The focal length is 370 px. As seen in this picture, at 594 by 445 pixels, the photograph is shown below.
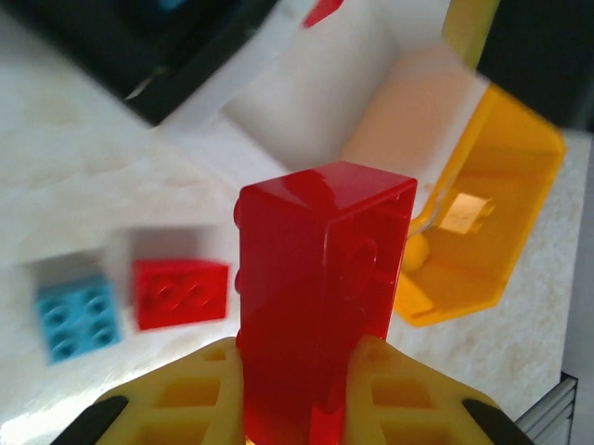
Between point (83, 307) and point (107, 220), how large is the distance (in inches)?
1.73

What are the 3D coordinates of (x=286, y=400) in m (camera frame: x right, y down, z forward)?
(-0.001, 0.032, 0.067)

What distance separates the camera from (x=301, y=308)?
0.217 ft

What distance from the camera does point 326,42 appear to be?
0.236 m

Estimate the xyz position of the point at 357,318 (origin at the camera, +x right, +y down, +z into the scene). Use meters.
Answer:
(0.014, 0.020, 0.078)

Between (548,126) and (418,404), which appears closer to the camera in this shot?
(418,404)

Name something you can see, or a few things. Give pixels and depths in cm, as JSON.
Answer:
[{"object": "orange bin", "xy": [501, 185], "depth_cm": 27.8}, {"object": "red lego", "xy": [320, 307], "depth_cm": 6.4}]

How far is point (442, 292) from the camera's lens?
10.77 inches

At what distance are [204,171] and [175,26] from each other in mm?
77

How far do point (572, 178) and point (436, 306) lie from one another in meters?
0.368

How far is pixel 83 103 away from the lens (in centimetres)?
16.9

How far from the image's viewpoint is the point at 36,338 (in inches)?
6.86

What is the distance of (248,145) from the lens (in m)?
0.190

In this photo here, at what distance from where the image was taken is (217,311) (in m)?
0.200

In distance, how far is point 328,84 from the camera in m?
0.242

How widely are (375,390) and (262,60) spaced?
0.121 metres

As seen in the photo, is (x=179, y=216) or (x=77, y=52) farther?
(x=179, y=216)
